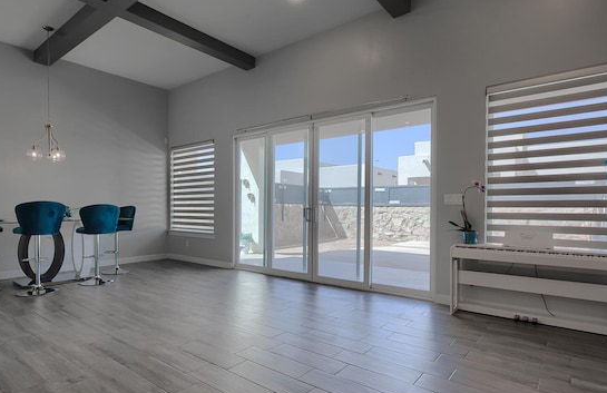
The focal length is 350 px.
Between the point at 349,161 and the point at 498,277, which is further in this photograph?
the point at 349,161

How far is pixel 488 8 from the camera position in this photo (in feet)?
12.5

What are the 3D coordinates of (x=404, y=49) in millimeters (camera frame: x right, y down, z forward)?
(1200, -1750, 4320)

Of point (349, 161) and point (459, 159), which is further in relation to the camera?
point (349, 161)

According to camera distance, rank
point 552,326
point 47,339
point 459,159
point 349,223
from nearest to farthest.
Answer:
point 47,339, point 552,326, point 459,159, point 349,223

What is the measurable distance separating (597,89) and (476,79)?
3.35 feet

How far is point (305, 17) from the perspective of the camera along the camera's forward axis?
15.3 feet

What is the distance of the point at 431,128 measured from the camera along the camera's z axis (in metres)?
4.20

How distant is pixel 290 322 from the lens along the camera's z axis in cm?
329

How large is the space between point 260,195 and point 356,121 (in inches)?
81.3

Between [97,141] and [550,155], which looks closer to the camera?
[550,155]

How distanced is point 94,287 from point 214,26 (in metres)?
3.93

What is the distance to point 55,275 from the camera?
4844 millimetres

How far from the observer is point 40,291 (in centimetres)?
428

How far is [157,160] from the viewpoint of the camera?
23.5ft

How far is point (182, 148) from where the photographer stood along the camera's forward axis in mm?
7087

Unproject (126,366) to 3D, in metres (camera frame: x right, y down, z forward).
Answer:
(-1.21, 1.17, 2.31)

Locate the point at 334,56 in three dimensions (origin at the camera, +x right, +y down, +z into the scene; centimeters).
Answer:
(42, -192, 492)

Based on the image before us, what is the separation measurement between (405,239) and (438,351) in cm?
184

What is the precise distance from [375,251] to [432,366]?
7.41ft

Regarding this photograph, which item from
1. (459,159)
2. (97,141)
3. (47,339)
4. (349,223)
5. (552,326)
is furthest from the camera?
(97,141)

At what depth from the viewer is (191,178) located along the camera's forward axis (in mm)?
6935

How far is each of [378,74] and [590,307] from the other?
3.29m
